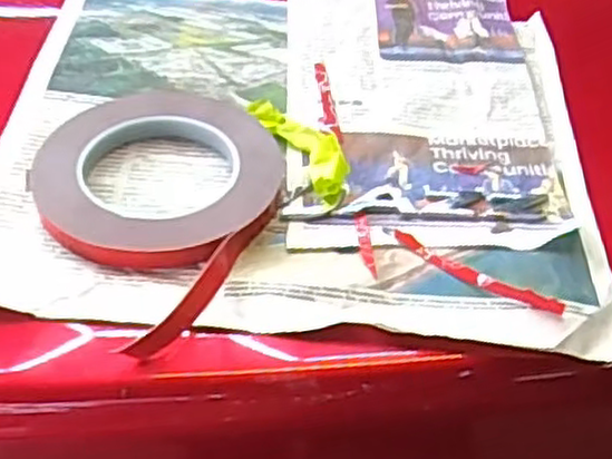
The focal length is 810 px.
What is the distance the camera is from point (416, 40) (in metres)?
0.53

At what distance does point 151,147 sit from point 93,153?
3.6 cm

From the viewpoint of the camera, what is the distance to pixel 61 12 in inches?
20.89

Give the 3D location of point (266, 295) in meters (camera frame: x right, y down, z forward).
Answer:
(-0.018, 0.030, 0.373)

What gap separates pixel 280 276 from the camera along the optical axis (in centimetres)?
38.1

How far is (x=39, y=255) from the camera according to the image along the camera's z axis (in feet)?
1.28

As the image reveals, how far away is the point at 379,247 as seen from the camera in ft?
1.31

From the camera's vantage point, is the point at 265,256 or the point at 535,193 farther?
the point at 535,193

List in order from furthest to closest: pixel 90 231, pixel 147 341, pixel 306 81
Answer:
pixel 306 81 → pixel 90 231 → pixel 147 341

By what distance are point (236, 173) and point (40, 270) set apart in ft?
0.36

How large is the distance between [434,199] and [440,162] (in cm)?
3.4

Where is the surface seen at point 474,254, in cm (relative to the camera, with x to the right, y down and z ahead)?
(8.3, 1.2, 39.8)

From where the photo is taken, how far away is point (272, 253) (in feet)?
1.30

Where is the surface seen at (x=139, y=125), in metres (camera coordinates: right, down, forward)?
(-0.089, -0.056, 0.437)

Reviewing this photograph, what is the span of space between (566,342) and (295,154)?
0.589ft

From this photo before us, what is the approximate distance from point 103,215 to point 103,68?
139 mm

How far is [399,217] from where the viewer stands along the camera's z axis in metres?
0.42

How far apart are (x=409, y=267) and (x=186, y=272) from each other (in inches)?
4.17

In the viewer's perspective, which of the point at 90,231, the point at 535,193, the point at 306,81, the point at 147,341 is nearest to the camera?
the point at 147,341

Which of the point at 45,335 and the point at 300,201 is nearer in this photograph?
the point at 45,335

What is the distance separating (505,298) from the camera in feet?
1.23

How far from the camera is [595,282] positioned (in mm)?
390

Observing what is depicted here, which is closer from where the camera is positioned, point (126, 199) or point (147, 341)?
point (147, 341)
